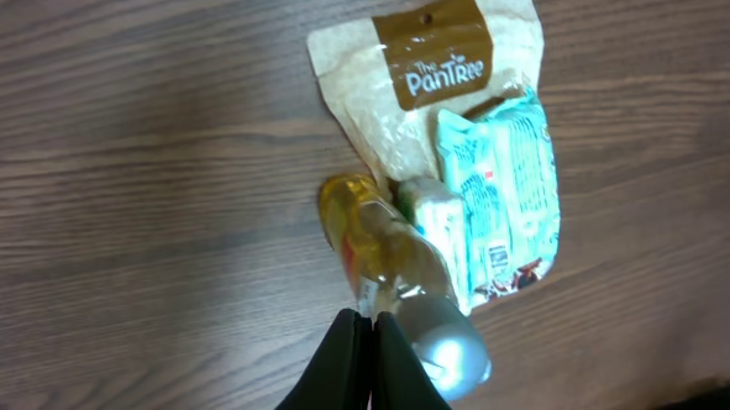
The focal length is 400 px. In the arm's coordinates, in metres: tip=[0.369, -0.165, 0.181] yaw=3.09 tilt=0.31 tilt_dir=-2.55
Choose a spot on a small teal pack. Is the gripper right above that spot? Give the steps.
Small teal pack: pixel (494, 148)
Going straight down, the gripper lands at: (294, 165)
Gap right in the image: about 0.120 m
Gap up in the image: about 0.016 m
Image right, in the arm's axes = (cos(yaw), sin(yaw)) = (cos(3.09), sin(3.09)) = (-0.999, 0.052)
Image up, in the arm's axes = (-sin(yaw), cos(yaw)) = (-0.052, -0.999)
Move = gap right * image right + gap up * image up = 0.120 * (-0.999, 0.052) + 0.016 * (-0.052, -0.999) = (-0.121, -0.010) m
Target = tip + move = (0.369, -0.165) + (-0.121, -0.010) = (0.248, -0.175) m
Length of the move = sqrt((-0.121)^2 + (-0.010)^2) = 0.121 m
Lined up (within 0.02 m)? 0.121 >= 0.02, so no
